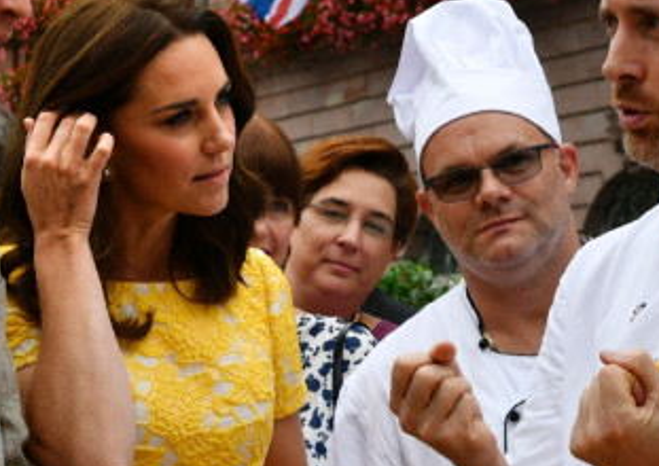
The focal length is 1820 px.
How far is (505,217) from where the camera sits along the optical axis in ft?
11.7

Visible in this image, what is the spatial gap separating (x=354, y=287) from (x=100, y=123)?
4.89 feet

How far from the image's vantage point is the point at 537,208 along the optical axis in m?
3.60

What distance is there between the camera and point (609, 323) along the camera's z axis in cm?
277

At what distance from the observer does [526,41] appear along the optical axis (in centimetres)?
398

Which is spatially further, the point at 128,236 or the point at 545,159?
the point at 545,159

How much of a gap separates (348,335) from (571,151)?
1.98 feet

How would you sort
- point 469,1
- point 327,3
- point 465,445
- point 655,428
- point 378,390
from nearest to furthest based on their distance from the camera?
point 655,428
point 465,445
point 378,390
point 469,1
point 327,3

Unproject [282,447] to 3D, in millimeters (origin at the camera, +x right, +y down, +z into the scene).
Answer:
(-81, 376, 3167)

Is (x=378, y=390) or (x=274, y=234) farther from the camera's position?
(x=274, y=234)

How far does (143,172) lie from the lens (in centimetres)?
298

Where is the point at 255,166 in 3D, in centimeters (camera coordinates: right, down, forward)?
(-17, -15, 422)

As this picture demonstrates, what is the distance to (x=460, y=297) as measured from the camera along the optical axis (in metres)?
3.66

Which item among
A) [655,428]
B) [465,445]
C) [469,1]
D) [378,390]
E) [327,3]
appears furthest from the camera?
[327,3]

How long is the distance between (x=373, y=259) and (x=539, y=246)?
93 centimetres

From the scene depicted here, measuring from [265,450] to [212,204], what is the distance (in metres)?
0.43

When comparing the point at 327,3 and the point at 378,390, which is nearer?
the point at 378,390

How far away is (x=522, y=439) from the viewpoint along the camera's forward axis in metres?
2.99

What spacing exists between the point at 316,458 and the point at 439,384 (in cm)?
105

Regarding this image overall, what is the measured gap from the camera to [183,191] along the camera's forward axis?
2.97 metres

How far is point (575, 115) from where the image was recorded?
52.8 ft

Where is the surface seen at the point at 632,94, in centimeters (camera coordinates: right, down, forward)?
(43, -20, 263)

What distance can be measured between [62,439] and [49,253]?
302mm
